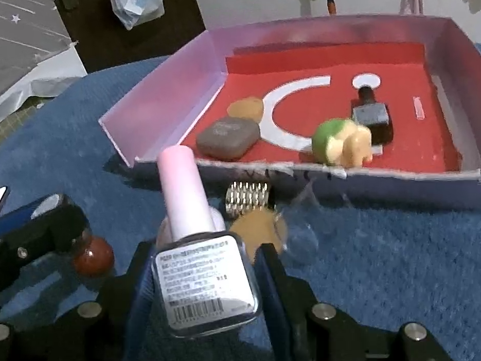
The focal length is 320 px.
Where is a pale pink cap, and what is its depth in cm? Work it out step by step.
Position in the image: (185, 199)
Edge pixels: (163, 195), (202, 186)
Apparent span = sqrt((202 - 163)^2 + (195 - 186)^2) = 40 px
Actual span: about 1.6 cm
Distance = focal length * actual span / apparent span = 320 * 1.6 / 40 = 12.8 cm
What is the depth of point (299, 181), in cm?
19.7
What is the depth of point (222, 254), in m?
0.104
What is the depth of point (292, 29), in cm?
34.3
